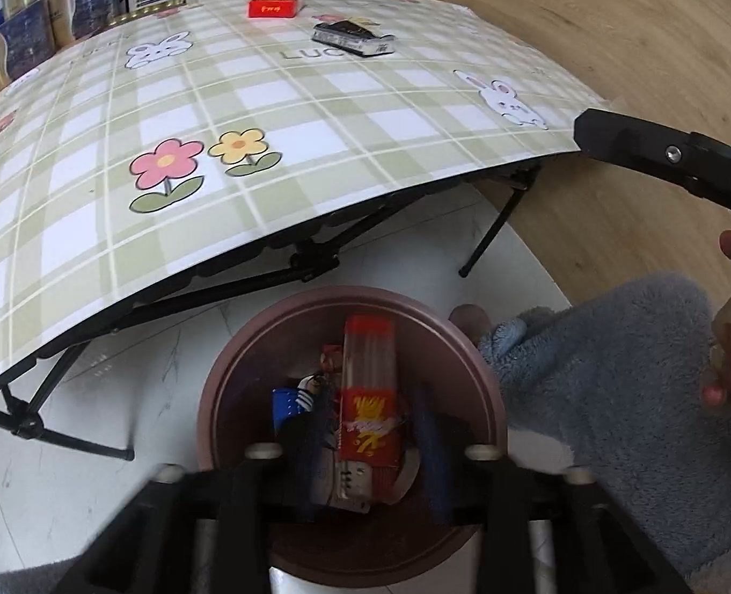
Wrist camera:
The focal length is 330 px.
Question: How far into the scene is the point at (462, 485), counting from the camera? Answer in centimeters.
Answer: 6.6 cm.

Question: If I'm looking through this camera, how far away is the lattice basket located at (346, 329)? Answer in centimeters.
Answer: I can't spot any lattice basket.

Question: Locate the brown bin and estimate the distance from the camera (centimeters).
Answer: (352, 555), 22.6 cm

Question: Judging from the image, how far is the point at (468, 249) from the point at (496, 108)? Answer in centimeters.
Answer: 58.8 cm.

